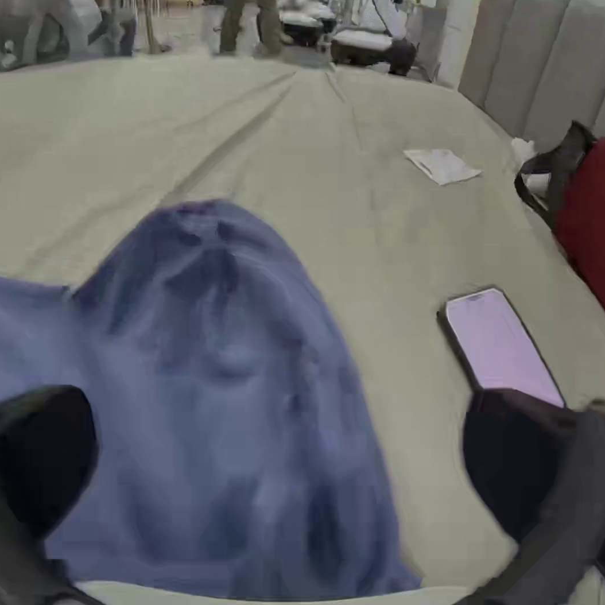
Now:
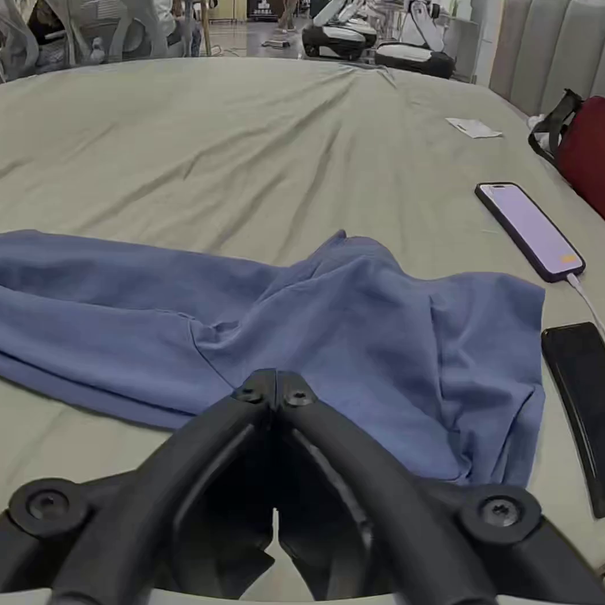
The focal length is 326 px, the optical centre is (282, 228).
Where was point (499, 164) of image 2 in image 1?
[475, 237]
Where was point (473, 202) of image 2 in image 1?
[431, 338]
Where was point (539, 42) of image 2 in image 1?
[528, 43]
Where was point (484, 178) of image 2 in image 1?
[453, 281]
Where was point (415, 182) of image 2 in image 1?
[340, 307]
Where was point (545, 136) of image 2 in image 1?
[540, 179]
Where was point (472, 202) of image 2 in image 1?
[429, 339]
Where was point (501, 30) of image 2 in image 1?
[477, 24]
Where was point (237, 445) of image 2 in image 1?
on the gripper
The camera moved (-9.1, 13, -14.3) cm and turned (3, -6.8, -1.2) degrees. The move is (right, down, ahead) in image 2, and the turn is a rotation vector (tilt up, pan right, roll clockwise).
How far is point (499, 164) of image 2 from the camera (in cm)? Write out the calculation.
Match in image 1: (475, 237)
Lens distortion: too large to triangulate
Depth ≈ 43.2 cm
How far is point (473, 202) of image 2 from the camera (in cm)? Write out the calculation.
Match in image 1: (431, 338)
Lens distortion: too large to triangulate
Depth ≈ 35.0 cm
